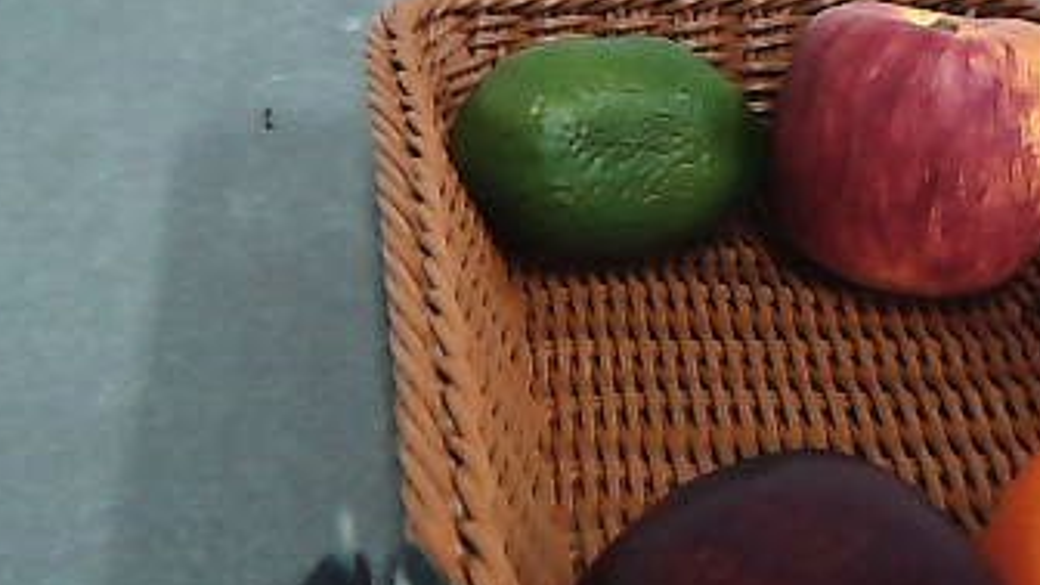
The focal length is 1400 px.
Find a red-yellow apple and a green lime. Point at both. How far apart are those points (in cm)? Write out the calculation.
Red-yellow apple: at (927, 131), depth ≈ 32.6 cm
Green lime: at (598, 147), depth ≈ 34.5 cm
Offset across the image ≈ 7.3 cm
Depth offset = 34.5 - 32.6 = 1.9 cm
Distance = √(offset across the image² + depth offset²) = √(7.3² + 1.9²) = 7.5 cm
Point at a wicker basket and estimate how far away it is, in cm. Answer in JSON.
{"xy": [555, 394], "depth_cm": 32.9}
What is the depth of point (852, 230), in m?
0.343
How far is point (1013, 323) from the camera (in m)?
0.355
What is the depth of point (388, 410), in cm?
33.6
